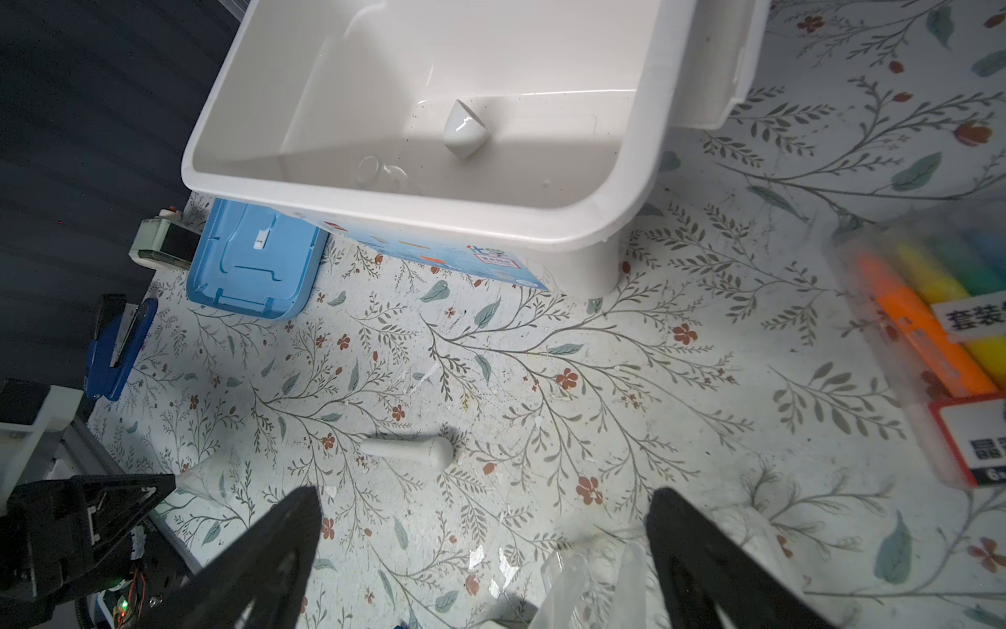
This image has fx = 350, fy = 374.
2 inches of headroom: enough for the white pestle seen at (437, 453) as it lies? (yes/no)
Yes
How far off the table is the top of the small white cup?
Around 1.9 inches
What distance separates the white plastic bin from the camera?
Around 13.9 inches
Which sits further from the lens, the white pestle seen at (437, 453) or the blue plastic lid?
The blue plastic lid
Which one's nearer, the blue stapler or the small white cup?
The small white cup
